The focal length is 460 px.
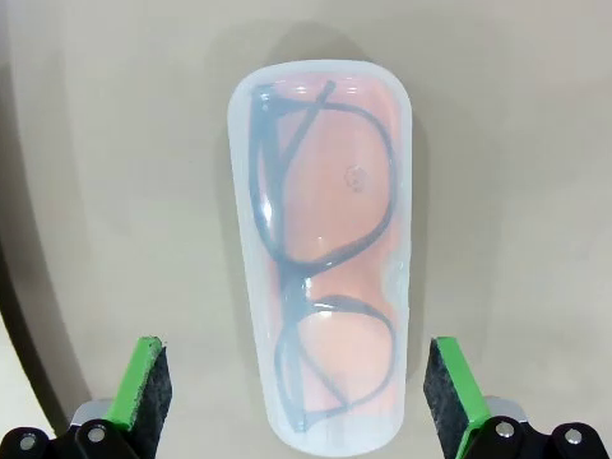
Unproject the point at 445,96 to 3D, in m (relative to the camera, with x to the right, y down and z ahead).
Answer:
(0.051, -0.049, 0.159)

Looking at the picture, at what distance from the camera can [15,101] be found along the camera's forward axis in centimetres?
18.2

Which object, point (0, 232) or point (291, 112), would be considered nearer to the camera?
point (291, 112)

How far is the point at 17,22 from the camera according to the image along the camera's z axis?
168 millimetres

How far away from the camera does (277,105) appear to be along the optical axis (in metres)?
0.15

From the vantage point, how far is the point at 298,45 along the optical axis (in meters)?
0.16

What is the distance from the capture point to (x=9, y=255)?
21.4 cm

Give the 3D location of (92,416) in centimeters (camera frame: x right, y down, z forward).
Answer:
(-5.4, 4.6, 10.0)

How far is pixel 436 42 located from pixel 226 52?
78 millimetres

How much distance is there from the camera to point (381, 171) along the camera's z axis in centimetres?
15.7

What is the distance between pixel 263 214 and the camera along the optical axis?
16.4 centimetres

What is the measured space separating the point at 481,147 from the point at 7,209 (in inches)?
8.88

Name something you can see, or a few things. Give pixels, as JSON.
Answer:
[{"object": "clear-white glasses case", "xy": [321, 260]}]

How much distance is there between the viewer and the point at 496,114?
15.9cm

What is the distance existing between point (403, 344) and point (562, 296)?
0.08 metres

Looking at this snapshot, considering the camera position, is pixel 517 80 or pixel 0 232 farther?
pixel 0 232

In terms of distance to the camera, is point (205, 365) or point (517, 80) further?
point (205, 365)

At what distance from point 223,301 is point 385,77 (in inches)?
4.67
